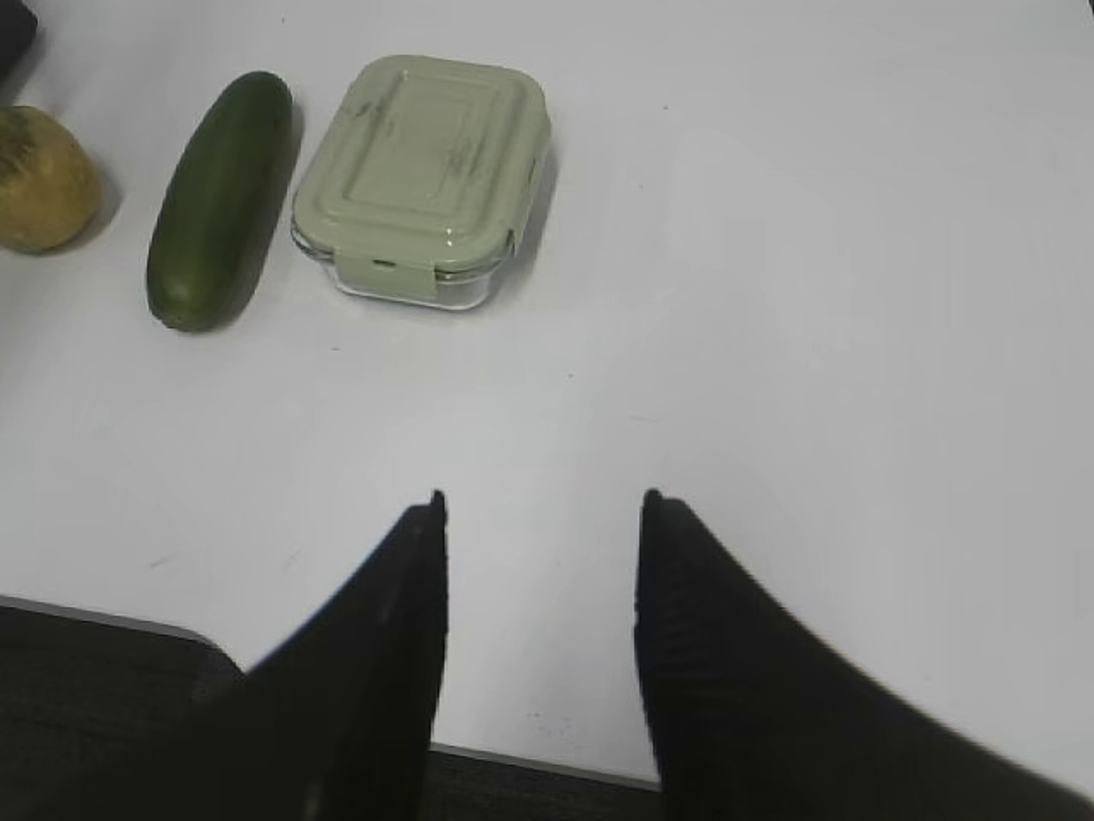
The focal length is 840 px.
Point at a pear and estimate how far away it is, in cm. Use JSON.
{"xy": [43, 180], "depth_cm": 40.3}
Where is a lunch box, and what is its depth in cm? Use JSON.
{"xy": [423, 177], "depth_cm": 39.6}
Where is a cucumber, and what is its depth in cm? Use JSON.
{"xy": [219, 195], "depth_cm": 41.3}
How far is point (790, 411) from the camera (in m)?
0.399
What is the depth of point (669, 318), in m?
0.429
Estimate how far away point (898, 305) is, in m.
0.438
